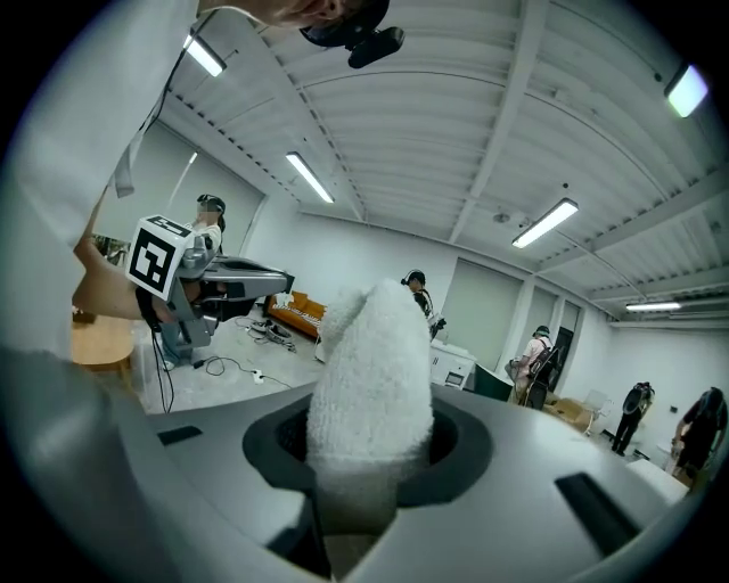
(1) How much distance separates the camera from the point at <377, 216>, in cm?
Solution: Looks like 389.5 cm.
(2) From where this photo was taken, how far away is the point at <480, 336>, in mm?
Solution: It's about 3296 mm away.
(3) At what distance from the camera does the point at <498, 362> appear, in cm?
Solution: About 310.3 cm.
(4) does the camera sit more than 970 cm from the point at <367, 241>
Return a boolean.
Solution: False
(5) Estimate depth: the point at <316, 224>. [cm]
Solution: Approximately 454.3 cm.
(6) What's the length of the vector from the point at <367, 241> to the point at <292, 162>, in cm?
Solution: It's about 237.2 cm.
